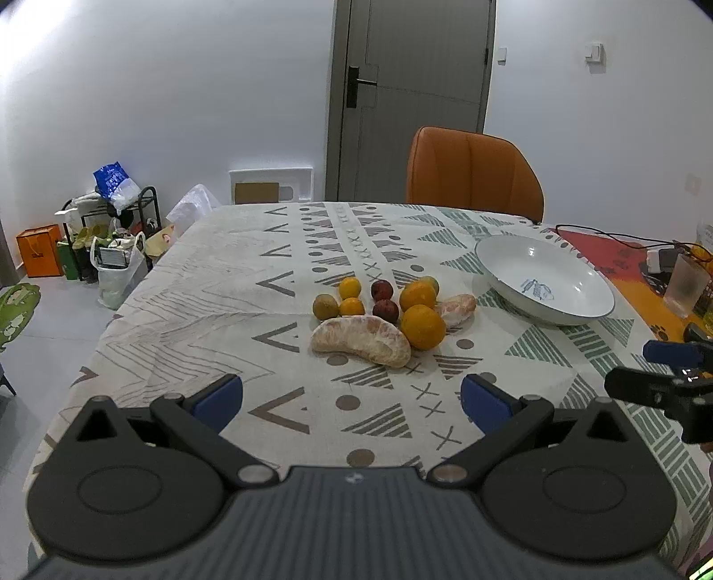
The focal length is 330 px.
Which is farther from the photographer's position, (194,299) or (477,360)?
(194,299)

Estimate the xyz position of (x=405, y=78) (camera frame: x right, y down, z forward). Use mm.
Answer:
(276, -1164, 1470)

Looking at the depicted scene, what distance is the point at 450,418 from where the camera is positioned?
0.760 feet

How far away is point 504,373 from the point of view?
0.275 metres

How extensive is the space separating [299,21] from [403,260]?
1616 millimetres

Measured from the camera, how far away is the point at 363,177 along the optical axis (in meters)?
1.757

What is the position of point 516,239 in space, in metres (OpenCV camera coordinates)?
(0.246, -0.088, 0.455)

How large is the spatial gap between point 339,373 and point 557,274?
0.368 meters

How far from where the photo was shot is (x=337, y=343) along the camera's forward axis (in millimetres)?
286

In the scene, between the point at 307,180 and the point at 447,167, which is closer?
the point at 447,167

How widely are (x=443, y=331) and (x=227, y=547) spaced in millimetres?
273

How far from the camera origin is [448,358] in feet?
0.952

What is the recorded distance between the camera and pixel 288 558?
0.038m

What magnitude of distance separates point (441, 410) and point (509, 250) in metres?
0.307

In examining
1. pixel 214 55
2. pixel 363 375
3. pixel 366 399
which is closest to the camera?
pixel 366 399

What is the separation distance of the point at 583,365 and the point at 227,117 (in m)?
1.812

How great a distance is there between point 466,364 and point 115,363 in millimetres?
322

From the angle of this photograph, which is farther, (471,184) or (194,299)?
(471,184)

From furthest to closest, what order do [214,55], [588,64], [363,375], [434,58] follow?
[434,58] → [214,55] → [588,64] → [363,375]

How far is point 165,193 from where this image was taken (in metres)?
1.627

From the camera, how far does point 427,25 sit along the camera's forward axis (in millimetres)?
1299

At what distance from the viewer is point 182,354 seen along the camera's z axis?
0.266m

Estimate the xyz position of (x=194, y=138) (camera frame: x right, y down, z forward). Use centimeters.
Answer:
(-86.6, -86.7, 149.9)
